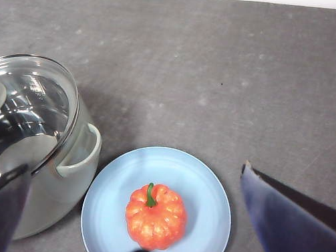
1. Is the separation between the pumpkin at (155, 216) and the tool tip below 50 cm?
yes
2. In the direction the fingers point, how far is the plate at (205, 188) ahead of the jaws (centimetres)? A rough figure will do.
approx. 25 cm
